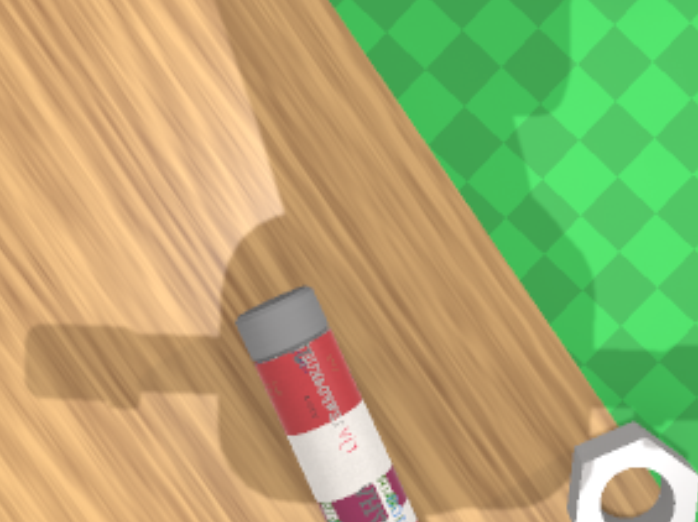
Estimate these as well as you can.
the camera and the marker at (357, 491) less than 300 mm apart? Yes
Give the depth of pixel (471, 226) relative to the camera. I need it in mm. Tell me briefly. The camera sees pixel (471, 226) at a depth of 236 mm.
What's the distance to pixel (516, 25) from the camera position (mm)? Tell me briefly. From the viewpoint of this photo, pixel (516, 25) is 231 mm away.
